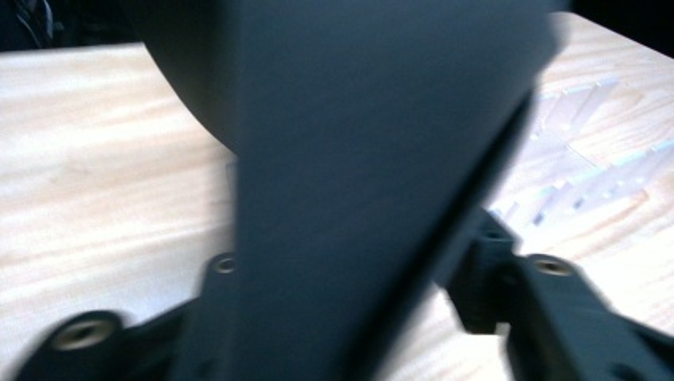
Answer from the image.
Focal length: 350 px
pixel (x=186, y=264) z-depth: 236mm
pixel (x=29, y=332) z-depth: 159mm
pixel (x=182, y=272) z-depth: 229mm
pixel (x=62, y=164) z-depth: 246mm
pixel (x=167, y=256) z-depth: 233mm
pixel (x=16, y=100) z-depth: 269mm
